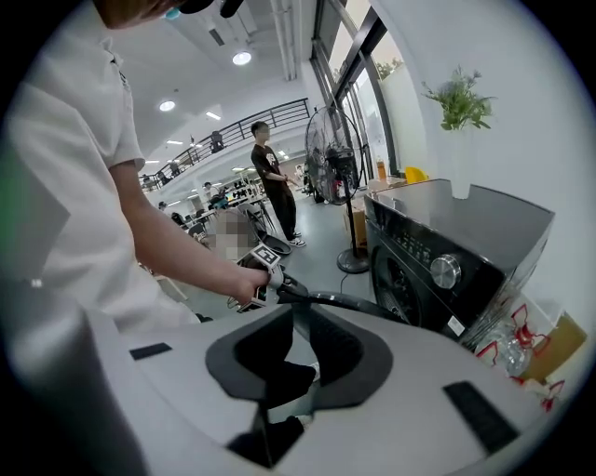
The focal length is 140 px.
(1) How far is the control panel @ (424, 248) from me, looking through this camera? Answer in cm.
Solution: 25 cm
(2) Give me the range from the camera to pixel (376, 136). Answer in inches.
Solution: 71 in
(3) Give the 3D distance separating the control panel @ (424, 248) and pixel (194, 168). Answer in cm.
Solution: 674 cm
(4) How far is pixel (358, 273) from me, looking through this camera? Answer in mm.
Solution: 1281 mm
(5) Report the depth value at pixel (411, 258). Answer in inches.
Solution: 12 in
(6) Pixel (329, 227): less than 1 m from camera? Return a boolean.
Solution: false
